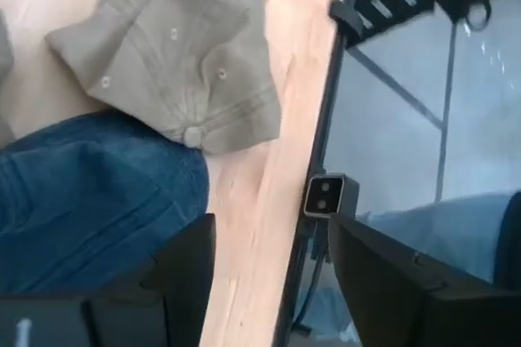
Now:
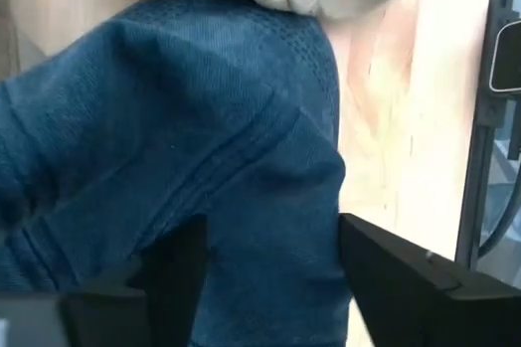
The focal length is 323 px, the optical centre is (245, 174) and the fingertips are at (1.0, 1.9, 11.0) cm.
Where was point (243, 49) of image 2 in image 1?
[147, 162]
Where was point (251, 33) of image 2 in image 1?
[155, 153]
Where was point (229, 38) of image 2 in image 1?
[141, 154]
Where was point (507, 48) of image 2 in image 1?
[313, 189]
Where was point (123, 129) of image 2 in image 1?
[71, 193]
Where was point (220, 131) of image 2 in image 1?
[125, 205]
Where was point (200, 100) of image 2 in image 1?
[116, 187]
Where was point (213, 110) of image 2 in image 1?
[122, 193]
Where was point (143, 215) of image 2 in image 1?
[57, 253]
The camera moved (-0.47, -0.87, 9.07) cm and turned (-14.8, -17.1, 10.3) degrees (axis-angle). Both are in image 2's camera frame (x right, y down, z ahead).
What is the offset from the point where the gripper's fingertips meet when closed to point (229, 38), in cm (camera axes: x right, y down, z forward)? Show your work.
Match in image 1: (141, 154)
Lens distortion: small
Corrected for the turn = (141, 154) rotated by (14.8, 17.1, -10.3) degrees = (229, 81)
Parallax in y = 81 − 38 = 43 px
Pixels from centre = 81 − 174 = -93 px
Depth = (focal length × move down − pixels from centre × move ahead) / parallax = (323 × (-0.87) − (-93) × 9.07) / 43 = (-281.01 − (-843.51)) / 43 = 562.5 / 43 = 13.1 cm
Right of the camera = (x − centre x) × depth / focal length = (229 − 245) × 13.1 / 323 = -0.6 cm
Down from the camera = (y − centre y) × depth / focal length = (38 − 174) × 13.1 / 323 = -5.5 cm
Offset = (right, down, depth) − fingertips = (-0.6, -5.5, 13.1) − (1.0, 1.9, 11.0) = (-1.6, -7.4, 2.1) cm
Is that point where the fingertips would close? no
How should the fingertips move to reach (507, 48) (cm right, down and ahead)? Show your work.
Match in image 1: (313, 189)
Lens distortion: small
Corrected for the turn = (313, 189) rotated by (14.8, 17.1, -10.3) degrees = (421, 77)
Parallax in x = 421 − 507 = -86 px
Pixels from centre = 421 − 245 = 176 px
Depth = (focal length × move right − pixels from centre × move ahead) / parallax = (323 × (-0.47) − 176 × 9.07) / (-86) = (-151.81 − 1596.32) / (-86) = -1748.13 / (-86) = 20.3 cm
Right of the camera ≈ 16.7 cm
Down from the camera ≈ -8.0 cm
Offset = (right, down, depth) − fingertips = (16.7, -8.0, 20.3) − (1.0, 1.9, 11.0) = (15.7, -9.9, 9.3) cm
Is that point where the fingertips would close? no
